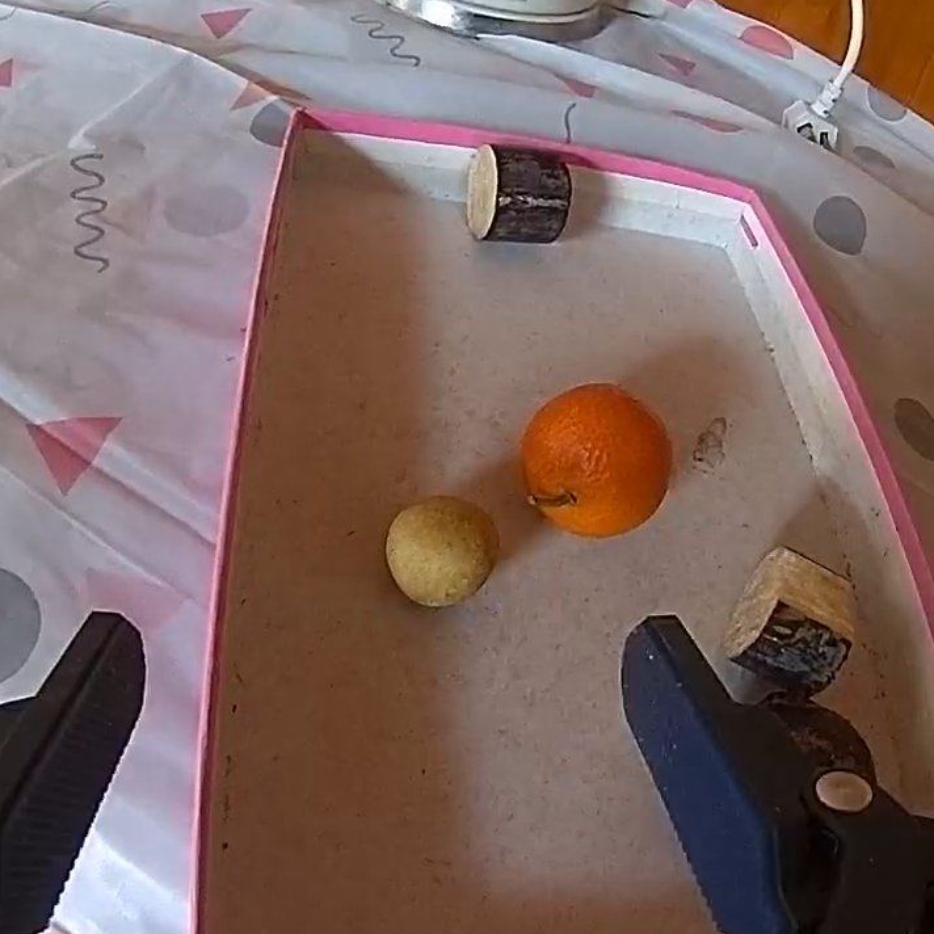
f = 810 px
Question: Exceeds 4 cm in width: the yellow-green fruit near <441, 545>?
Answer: No.

